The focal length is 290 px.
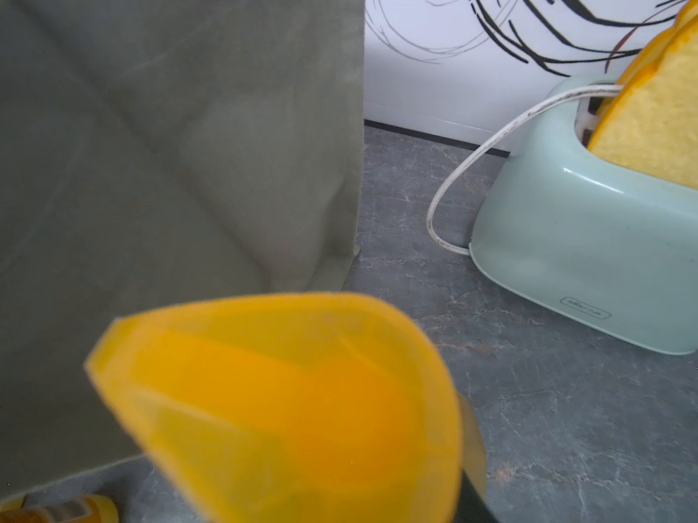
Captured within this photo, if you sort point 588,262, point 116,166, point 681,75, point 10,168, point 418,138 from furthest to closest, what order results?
point 418,138
point 588,262
point 681,75
point 116,166
point 10,168

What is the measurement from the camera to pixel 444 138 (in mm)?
464

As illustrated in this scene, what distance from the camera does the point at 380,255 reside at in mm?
356

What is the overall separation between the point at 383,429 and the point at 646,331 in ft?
1.047

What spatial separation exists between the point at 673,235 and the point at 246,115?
10.49 inches

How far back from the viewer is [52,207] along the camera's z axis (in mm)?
75

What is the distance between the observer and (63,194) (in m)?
0.077

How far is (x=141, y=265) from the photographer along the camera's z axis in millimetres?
104

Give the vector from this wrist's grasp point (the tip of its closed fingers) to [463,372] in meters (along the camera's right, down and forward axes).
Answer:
(0.113, 0.053, 0.195)

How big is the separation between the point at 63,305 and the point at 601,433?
0.382 metres

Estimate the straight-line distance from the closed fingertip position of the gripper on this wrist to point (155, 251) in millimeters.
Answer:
92

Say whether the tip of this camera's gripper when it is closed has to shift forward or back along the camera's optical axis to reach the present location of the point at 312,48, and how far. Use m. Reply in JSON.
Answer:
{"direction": "forward", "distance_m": 0.039}

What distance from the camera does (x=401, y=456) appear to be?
0.230 feet

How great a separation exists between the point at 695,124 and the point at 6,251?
0.314 m

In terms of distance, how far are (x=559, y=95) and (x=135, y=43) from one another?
260 millimetres

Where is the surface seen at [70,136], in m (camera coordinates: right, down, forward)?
(-0.074, -0.031, 0.078)

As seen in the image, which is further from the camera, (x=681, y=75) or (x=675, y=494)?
(x=675, y=494)

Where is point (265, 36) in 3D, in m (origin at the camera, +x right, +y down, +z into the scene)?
(-0.033, -0.082, 0.115)

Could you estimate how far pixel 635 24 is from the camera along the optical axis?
0.995 ft

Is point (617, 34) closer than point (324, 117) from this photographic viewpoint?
No

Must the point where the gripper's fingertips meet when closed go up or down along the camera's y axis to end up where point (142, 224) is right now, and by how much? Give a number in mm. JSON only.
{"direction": "up", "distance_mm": 62}

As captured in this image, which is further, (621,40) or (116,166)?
(621,40)

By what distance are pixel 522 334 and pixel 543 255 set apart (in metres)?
0.093

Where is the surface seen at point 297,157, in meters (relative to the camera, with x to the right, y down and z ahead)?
(-0.030, -0.057, 0.171)

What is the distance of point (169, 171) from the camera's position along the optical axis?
0.376 feet

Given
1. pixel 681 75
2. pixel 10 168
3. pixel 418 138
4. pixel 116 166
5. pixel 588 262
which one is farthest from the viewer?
pixel 418 138

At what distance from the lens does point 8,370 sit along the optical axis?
0.243 feet
